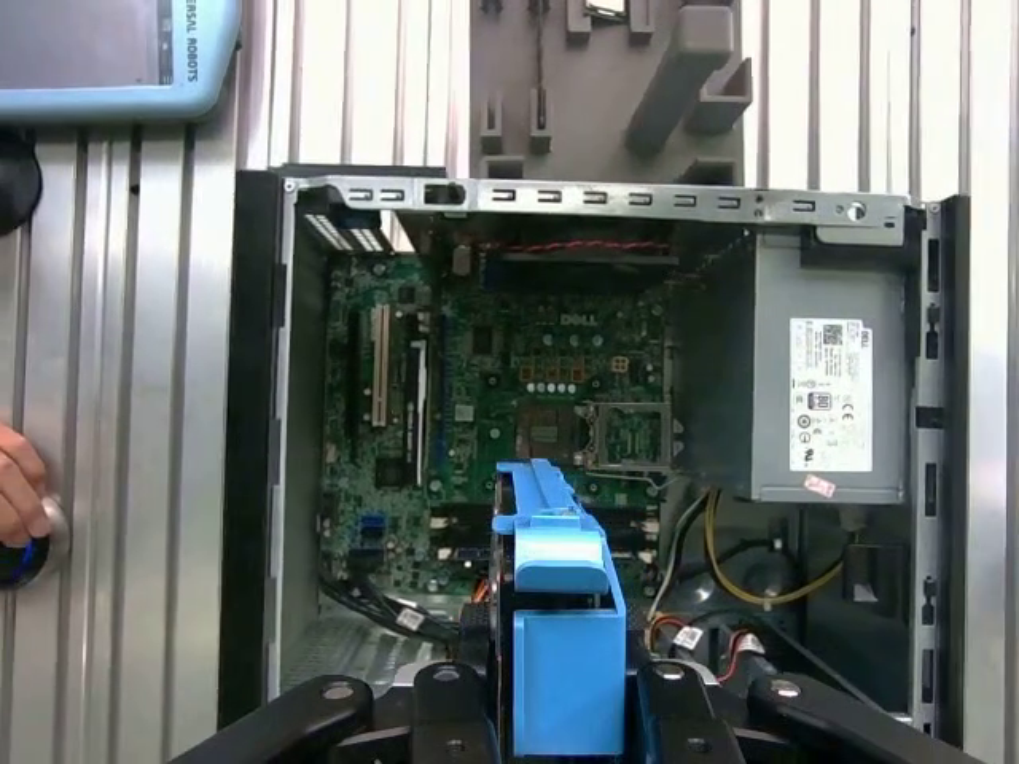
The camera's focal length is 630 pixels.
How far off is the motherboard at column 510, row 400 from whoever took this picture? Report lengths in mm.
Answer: ~458 mm
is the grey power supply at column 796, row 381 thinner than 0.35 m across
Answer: yes
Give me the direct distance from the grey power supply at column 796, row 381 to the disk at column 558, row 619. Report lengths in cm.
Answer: ~24.8 cm
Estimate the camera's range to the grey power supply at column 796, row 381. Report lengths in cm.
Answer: ~32.0 cm
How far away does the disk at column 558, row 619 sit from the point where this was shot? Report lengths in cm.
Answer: ~12.0 cm
